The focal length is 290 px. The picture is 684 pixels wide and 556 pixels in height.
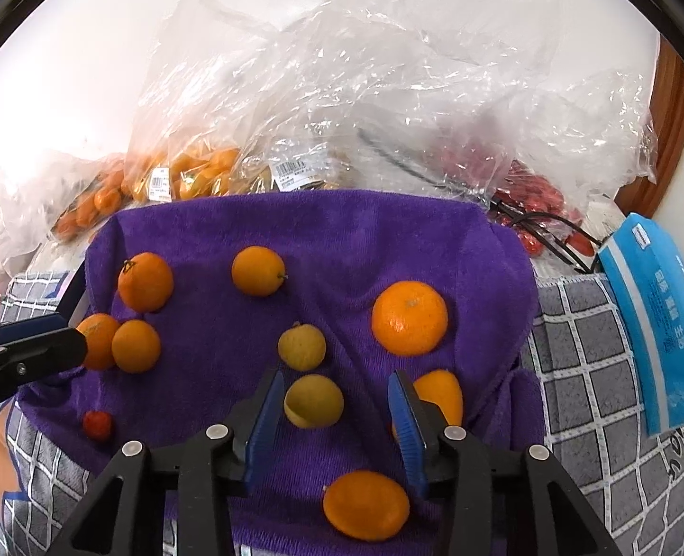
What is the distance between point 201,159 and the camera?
25.7cm

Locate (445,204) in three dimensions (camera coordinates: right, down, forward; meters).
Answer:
(0.070, -0.050, 0.185)

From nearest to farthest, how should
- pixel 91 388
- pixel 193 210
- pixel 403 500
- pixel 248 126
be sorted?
pixel 403 500
pixel 91 388
pixel 193 210
pixel 248 126

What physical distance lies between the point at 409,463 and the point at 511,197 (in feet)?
0.715

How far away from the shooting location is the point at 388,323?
0.468ft

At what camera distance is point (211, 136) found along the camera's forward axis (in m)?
0.253

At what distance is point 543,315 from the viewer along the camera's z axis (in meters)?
0.161

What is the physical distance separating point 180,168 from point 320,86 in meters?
0.158

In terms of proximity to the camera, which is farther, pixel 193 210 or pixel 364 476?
pixel 193 210

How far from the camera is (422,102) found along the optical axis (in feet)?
0.512

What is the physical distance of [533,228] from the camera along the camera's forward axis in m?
0.195

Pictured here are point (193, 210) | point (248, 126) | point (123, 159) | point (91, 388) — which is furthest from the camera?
point (123, 159)

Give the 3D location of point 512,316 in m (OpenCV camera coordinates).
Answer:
(0.089, 0.018, 0.133)

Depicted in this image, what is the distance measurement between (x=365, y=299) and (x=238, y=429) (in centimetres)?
11.5

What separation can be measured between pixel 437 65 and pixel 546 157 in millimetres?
171

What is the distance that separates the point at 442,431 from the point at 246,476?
56 millimetres

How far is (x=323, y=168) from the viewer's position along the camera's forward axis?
8.41 inches

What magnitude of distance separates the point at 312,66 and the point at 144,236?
0.200m

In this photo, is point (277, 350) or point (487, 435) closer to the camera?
point (487, 435)

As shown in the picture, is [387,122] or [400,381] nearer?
[400,381]

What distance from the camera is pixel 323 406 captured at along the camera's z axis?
0.121 meters

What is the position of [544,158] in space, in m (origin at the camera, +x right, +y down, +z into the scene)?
(0.201, -0.124, 0.223)

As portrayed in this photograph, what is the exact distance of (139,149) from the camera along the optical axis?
10.23 inches
